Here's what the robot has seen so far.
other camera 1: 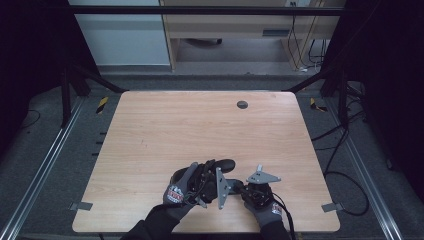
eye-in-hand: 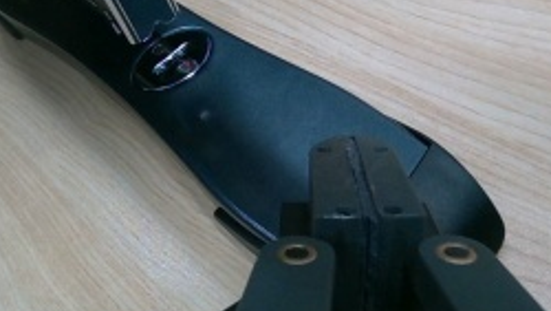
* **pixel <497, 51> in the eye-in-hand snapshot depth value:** 14.8cm
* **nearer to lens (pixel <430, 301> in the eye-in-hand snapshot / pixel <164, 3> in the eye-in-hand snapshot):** pixel <430, 301> in the eye-in-hand snapshot
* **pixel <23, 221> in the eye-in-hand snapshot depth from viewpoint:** 15.0cm
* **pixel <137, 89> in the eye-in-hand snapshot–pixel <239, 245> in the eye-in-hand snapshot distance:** 5.9cm
